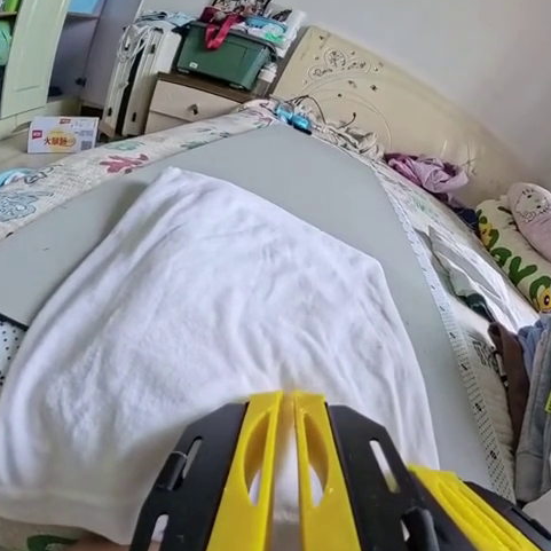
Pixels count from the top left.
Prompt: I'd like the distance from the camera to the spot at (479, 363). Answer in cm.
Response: About 43.6 centimeters.

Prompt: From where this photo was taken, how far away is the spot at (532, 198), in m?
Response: About 1.486 meters.

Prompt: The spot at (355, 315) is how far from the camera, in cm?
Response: About 30.5 centimeters.

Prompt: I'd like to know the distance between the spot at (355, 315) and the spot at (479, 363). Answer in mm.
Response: About 292 millimeters.

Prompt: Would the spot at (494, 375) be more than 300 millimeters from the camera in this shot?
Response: Yes.

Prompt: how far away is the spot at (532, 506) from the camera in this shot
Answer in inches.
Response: About 8.1 inches.

